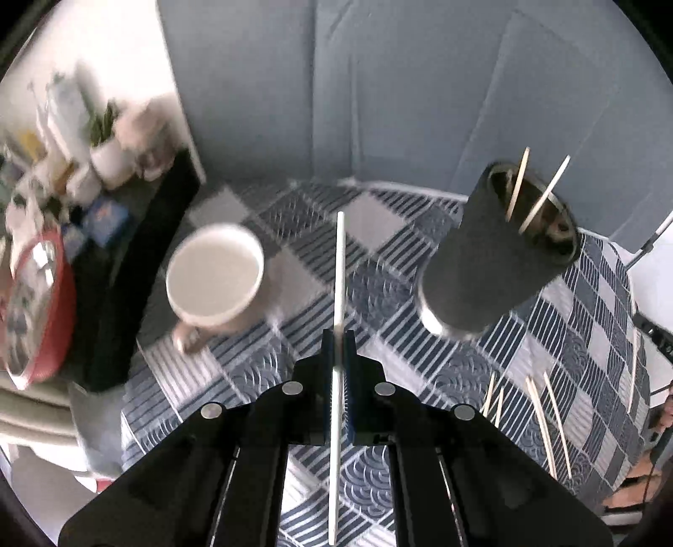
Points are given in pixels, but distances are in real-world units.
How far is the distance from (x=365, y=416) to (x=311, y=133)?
32.4cm

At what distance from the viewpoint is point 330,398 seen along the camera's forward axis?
3.05 inches

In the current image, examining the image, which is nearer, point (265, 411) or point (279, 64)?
point (265, 411)

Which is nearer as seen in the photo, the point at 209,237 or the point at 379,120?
the point at 209,237

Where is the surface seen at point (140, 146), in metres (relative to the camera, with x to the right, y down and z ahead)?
(-0.251, -0.165, 0.233)

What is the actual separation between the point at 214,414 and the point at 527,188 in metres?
0.28

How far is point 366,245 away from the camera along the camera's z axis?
1.056 ft

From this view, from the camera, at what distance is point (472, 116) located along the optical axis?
9.66 inches

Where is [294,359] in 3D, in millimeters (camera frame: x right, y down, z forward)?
(-41, 85, 249)

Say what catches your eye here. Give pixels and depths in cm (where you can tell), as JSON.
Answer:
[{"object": "patterned tablecloth", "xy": [379, 286], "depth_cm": 29.5}, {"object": "red bowl", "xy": [38, 312]}, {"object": "tall dark cup", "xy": [496, 261], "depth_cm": 16.4}, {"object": "pale chopstick", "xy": [340, 269]}, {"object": "beige mug", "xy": [219, 282], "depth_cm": 22.8}]

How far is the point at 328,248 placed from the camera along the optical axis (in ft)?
1.04

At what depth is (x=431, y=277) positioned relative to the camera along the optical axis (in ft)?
0.85

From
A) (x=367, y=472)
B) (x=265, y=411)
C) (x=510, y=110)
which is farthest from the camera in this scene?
(x=510, y=110)

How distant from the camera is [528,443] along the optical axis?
0.20 m

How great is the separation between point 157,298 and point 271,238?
0.17 metres

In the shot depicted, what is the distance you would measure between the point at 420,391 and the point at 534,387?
0.17 m

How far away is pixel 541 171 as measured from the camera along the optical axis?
28.8cm

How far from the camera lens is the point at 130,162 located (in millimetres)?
248
